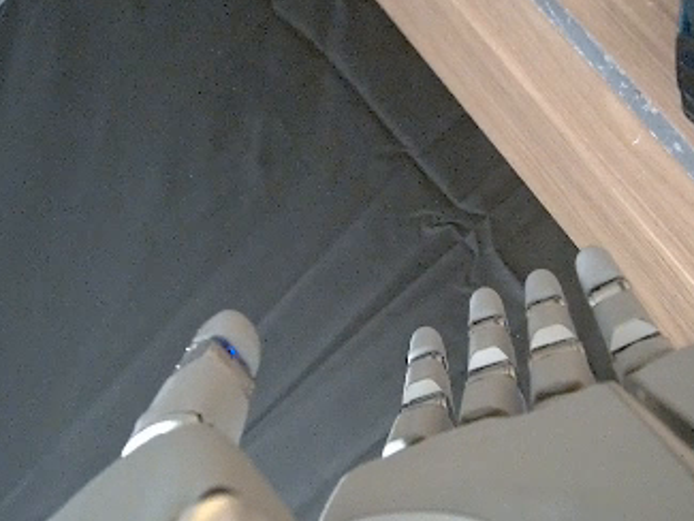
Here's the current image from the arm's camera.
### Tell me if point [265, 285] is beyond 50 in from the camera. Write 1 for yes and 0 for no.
0

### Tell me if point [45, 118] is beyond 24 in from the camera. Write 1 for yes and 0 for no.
1

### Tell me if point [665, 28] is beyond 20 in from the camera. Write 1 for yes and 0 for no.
0

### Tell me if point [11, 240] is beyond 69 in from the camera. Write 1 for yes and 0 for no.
0

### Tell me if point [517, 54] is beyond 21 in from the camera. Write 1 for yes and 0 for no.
0

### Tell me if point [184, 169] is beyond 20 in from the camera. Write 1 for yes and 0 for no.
1

